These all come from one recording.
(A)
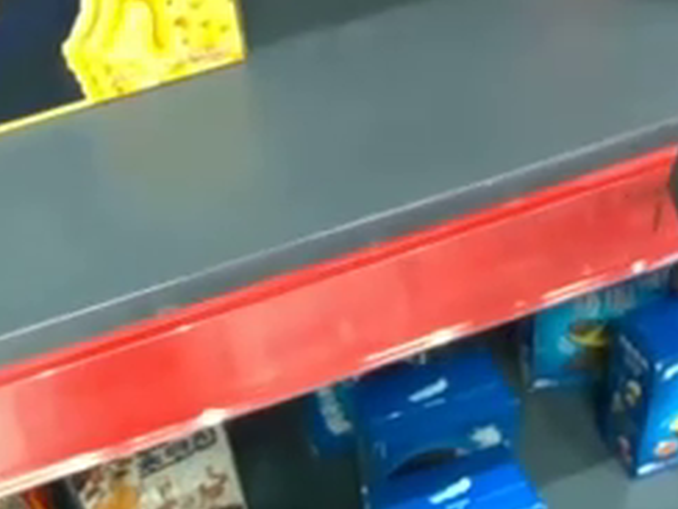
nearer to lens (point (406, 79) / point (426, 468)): Point (406, 79).
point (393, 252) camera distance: 30.7 centimetres.
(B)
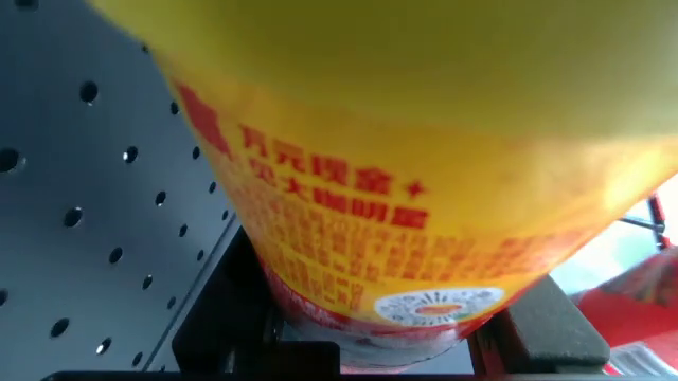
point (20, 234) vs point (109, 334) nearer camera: Point (20, 234).
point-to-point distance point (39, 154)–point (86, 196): 1.9 centimetres.
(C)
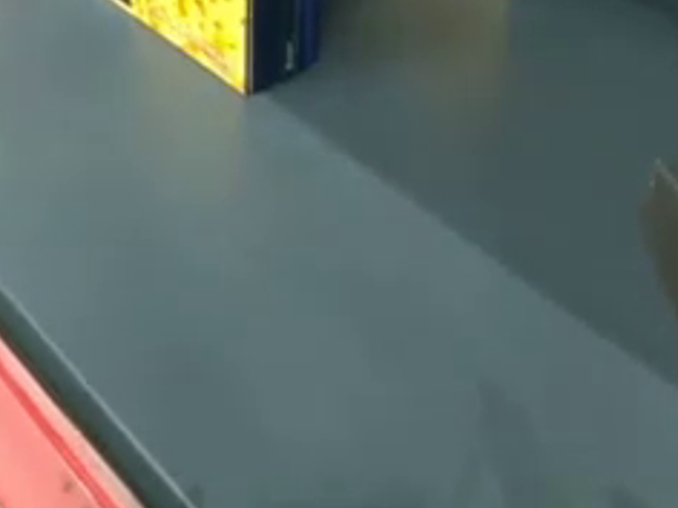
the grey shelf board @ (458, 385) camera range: 28.5 centimetres.
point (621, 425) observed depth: 28.0 centimetres.
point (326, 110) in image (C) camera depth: 36.0 centimetres.
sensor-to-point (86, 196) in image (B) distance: 10.2 centimetres.
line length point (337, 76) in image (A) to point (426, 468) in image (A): 28.1 centimetres.
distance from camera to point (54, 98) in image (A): 35.8 centimetres.
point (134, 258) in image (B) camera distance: 12.7 centimetres.
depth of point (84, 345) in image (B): 11.3 centimetres.
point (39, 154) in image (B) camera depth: 8.7 centimetres.
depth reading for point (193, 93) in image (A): 37.0 centimetres.
